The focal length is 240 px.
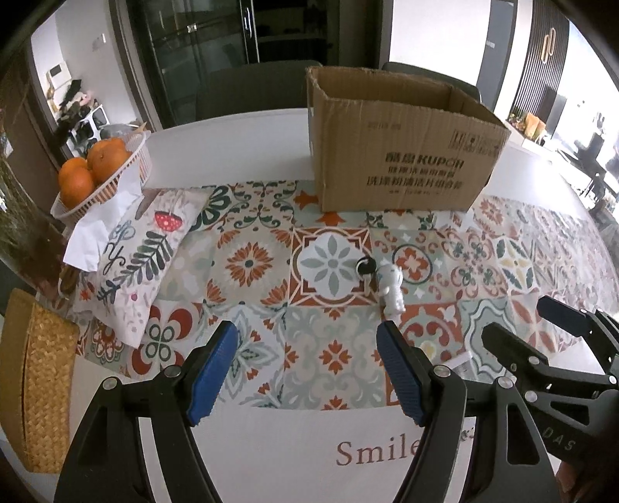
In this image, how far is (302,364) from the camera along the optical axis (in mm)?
202

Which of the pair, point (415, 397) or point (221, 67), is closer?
point (415, 397)

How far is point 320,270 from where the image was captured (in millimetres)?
252

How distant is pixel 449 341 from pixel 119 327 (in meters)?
0.333

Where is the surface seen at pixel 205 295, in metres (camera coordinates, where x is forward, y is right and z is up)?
(0.242, -0.110, -0.035)

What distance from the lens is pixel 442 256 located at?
0.838ft

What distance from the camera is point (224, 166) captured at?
0.366 m

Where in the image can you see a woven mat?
(36, 387)

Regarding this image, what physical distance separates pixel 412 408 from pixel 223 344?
0.267ft

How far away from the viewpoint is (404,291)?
9.28 inches

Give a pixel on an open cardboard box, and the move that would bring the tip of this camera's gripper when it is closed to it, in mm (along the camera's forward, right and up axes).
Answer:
(402, 146), offset (74, 96, 152)

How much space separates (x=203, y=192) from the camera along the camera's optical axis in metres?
0.284

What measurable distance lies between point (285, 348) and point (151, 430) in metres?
0.176

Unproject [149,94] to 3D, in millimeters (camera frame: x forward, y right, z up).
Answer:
(1022, -1046, 1122)

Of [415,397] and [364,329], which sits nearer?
[415,397]

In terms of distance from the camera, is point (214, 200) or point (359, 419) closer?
point (359, 419)

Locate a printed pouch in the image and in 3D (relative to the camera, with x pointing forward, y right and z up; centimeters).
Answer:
[139,252], at (21.0, -18.1, 1.2)

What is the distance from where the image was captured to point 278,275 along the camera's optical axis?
24.9cm

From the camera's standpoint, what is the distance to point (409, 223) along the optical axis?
0.284 m

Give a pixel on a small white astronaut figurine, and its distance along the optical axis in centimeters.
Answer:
(391, 288), 21.5 centimeters

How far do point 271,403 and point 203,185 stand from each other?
0.325 meters

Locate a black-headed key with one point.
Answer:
[365,271]
